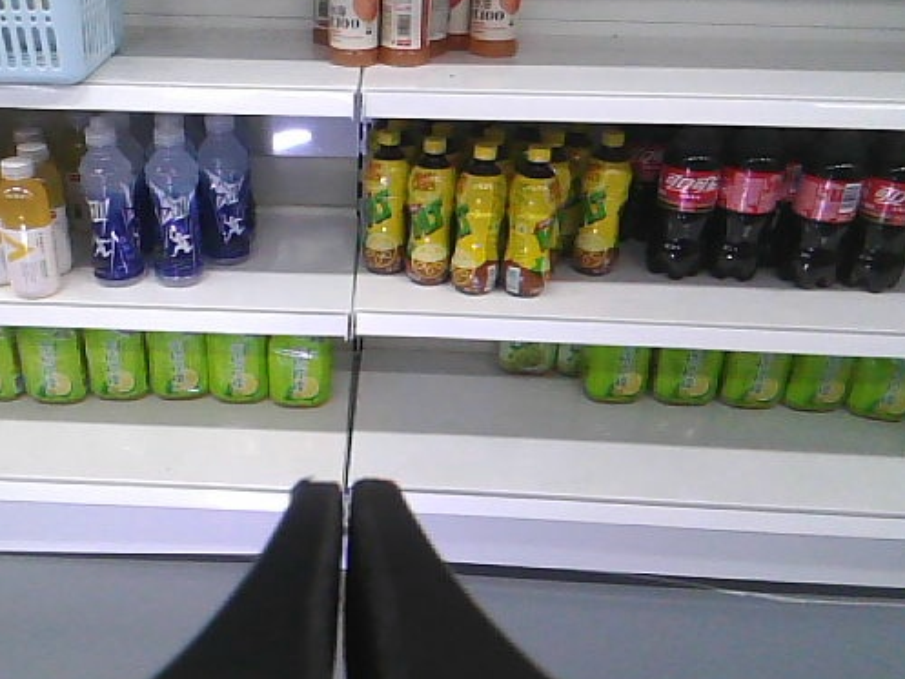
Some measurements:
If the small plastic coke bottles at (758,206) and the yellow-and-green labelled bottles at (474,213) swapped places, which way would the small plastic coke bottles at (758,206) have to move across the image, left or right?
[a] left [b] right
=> a
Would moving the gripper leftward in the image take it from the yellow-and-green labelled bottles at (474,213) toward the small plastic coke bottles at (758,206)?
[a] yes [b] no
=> b
